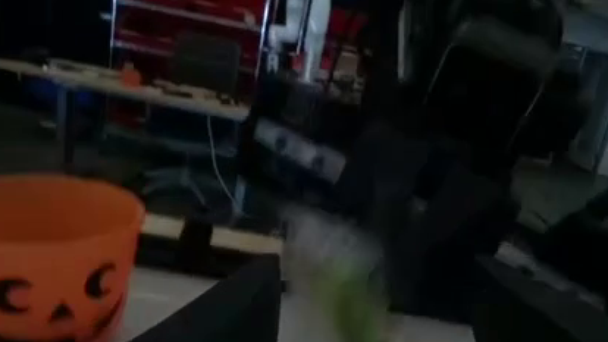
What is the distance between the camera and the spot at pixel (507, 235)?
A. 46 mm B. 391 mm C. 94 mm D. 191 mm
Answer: D
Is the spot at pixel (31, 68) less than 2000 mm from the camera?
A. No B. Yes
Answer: A
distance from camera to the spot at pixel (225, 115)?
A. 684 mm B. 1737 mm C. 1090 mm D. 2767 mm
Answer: D
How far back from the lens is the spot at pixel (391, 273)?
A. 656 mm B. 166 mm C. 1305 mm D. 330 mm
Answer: B
